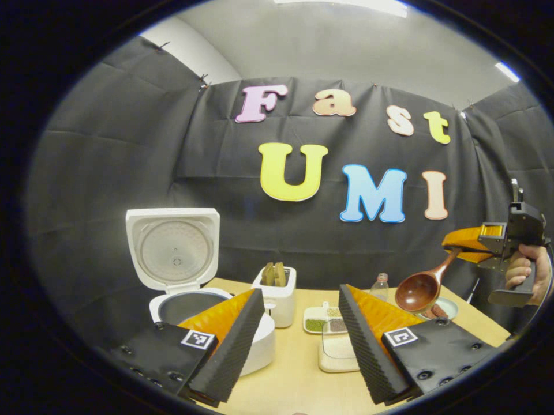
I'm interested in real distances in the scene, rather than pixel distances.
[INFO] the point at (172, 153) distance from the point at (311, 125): 84.7 cm
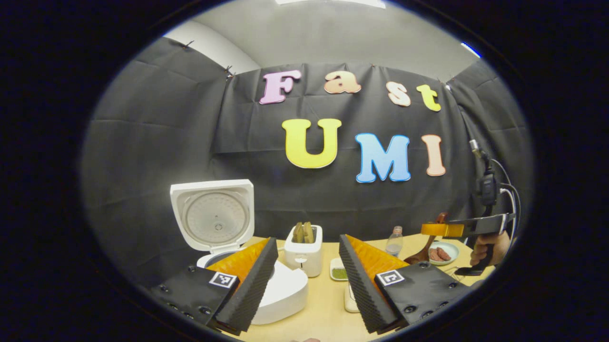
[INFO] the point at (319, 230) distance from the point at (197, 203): 51.0 cm
